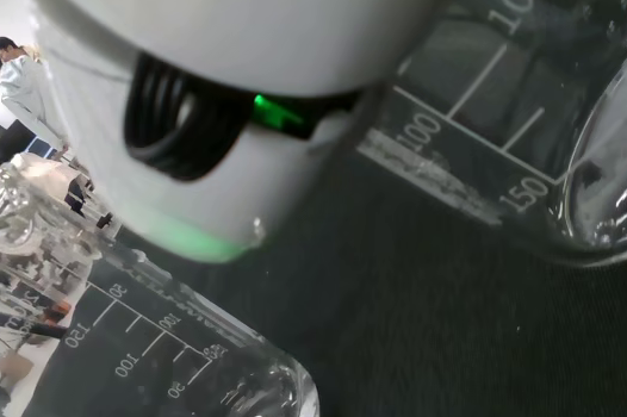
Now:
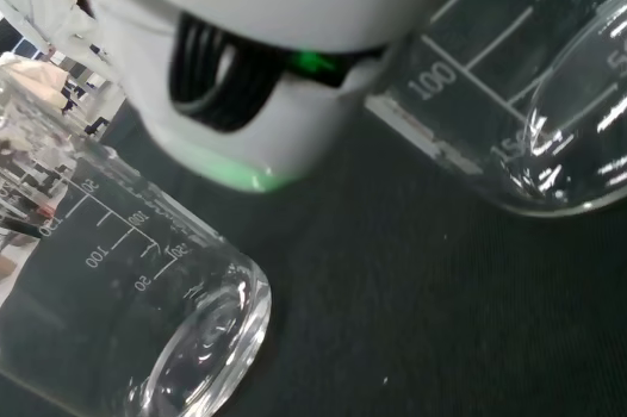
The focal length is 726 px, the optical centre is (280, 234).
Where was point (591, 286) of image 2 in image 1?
out of view
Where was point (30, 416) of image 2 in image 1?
out of view
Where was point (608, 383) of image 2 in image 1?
out of view
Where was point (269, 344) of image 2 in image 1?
out of view
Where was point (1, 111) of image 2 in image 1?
[26, 224]
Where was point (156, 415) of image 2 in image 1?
out of view
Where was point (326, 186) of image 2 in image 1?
[366, 273]
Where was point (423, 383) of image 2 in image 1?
out of view
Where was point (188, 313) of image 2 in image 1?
out of view
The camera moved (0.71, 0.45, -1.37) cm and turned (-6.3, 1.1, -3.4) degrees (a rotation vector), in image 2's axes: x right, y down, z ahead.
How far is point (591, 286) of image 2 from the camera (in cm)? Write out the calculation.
Match in image 1: out of view, so can't triangulate
Estimated depth ≈ 12.1 cm
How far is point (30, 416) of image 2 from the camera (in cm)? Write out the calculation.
Match in image 1: out of view, so can't triangulate
Estimated depth ≈ 31.2 cm
